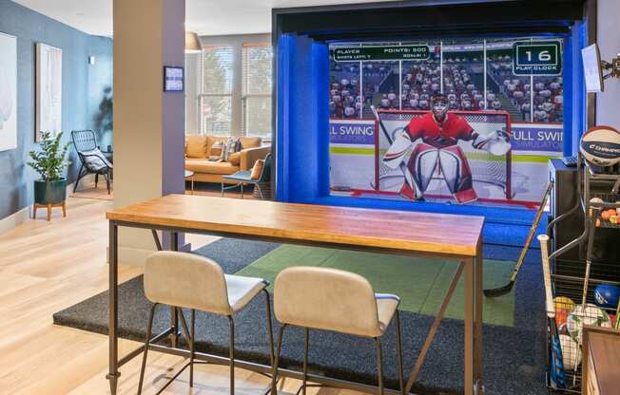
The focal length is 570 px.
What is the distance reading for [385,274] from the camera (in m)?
5.04

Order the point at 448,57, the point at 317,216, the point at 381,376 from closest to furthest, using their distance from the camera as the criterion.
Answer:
1. the point at 381,376
2. the point at 317,216
3. the point at 448,57

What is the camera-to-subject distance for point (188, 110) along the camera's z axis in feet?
37.1

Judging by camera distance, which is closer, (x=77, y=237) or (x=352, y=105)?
(x=77, y=237)

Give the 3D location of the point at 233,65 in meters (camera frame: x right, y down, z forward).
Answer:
(-1.47, -2.52, 10.92)

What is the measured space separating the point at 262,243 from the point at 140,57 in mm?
2218

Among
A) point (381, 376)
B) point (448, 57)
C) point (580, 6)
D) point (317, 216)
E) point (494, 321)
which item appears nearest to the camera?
point (381, 376)

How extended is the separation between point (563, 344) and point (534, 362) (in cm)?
40

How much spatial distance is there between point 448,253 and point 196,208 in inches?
55.3

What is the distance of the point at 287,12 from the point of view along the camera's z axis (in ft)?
24.5

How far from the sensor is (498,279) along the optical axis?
4.94 m

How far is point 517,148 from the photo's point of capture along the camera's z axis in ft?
23.4

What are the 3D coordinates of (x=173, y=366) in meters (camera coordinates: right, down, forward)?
(-0.79, 0.97, 3.29)

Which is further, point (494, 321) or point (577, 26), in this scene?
point (577, 26)

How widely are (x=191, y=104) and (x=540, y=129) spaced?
6789mm

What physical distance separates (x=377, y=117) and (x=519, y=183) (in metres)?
2.04

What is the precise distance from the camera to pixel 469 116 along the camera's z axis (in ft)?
24.0

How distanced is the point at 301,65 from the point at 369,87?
97 cm

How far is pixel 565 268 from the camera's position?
404 cm

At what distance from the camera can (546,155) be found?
23.0 ft

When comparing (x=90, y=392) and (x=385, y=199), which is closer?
(x=90, y=392)

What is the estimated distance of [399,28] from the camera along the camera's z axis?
6938mm

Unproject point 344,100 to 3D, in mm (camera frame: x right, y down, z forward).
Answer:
(481, -1352, 7914)
